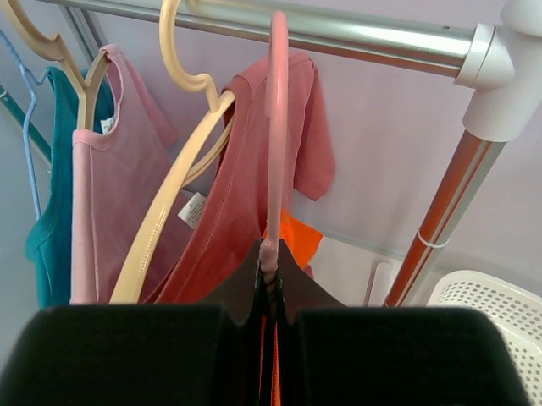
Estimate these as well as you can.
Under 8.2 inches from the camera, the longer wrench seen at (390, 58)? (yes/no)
No longer wrench in view

closer to camera: pixel (377, 87) or pixel (22, 256)?
Pixel (377, 87)

Any red rack post in view? (yes/no)
Yes

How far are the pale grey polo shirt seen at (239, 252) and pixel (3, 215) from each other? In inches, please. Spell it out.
Can't see any pale grey polo shirt

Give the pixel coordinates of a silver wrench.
Not in frame

How far away does the dusty-red shirt seen at (246, 194) sit from the point where this was shot? In inches, please. Spell it out.
Twelve inches

